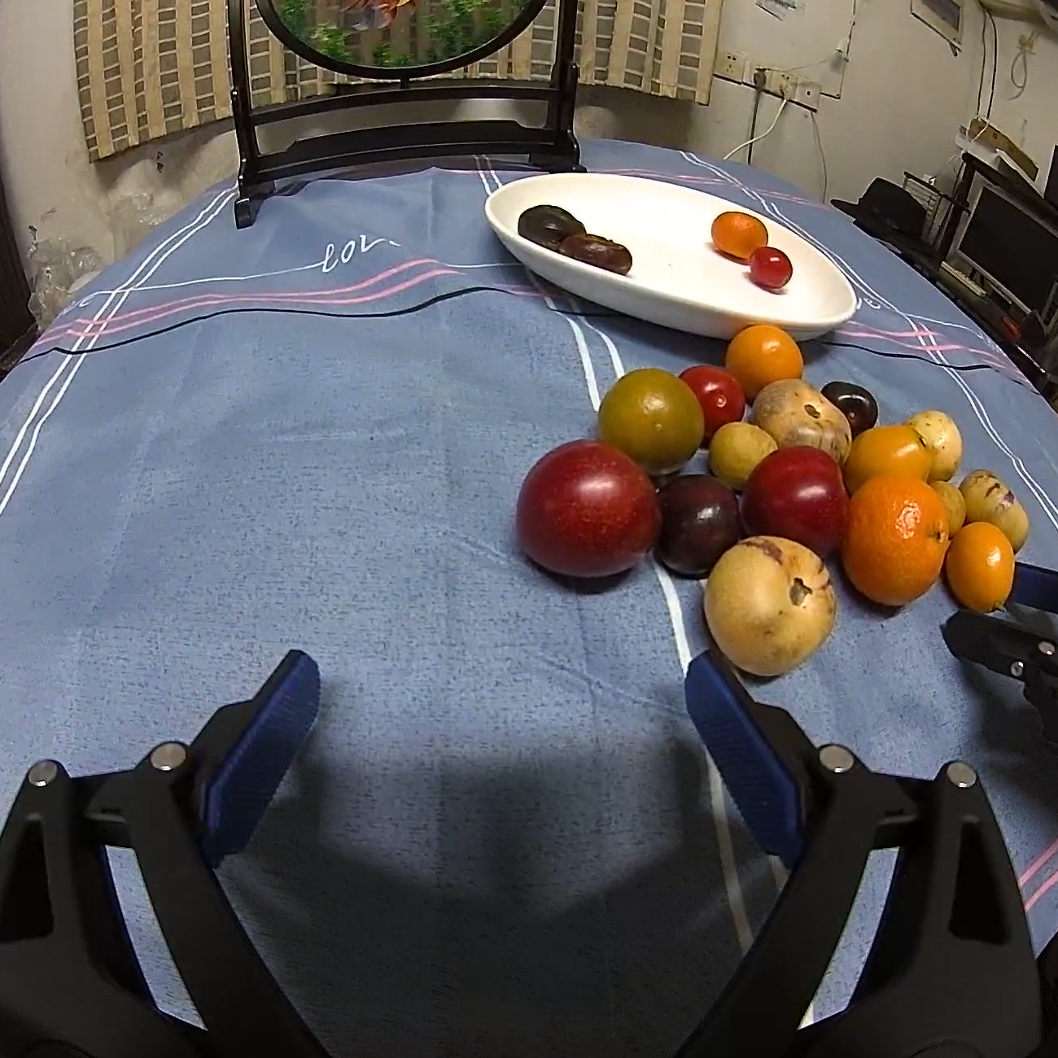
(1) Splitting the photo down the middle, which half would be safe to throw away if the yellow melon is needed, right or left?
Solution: left
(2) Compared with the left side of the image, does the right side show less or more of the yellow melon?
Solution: more
